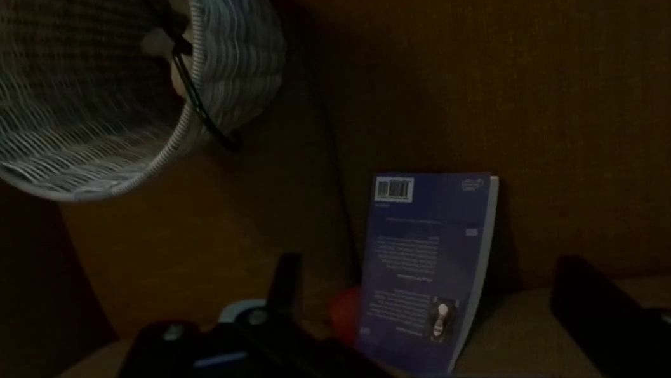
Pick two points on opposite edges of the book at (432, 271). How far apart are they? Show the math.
Real size ≈ 15.2 cm
Opposite edges: (363, 263), (484, 278)
Apparent size = √((484 - 363)² + (278 - 263)²) = 122 px
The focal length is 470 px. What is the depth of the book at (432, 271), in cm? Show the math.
Depth = focal length · real size / apparent size = 470 · 15.2 / 122 = 58.6 cm
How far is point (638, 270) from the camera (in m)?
0.507
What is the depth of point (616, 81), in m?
0.464
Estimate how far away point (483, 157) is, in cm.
53.5
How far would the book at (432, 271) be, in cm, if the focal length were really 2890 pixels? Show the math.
Depth = focal length · real size / apparent size = 2890 · 15.2 / 122 = 360.1 cm
